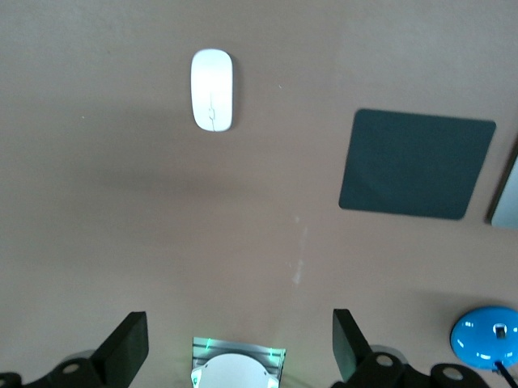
forward gap from the fingertips along the gripper's pointing direction to the white mouse at pixel x=211, y=68:
294mm.
lateral and vertical TCP move to the white mouse at pixel x=211, y=68:
Left 60mm, then up 219mm.
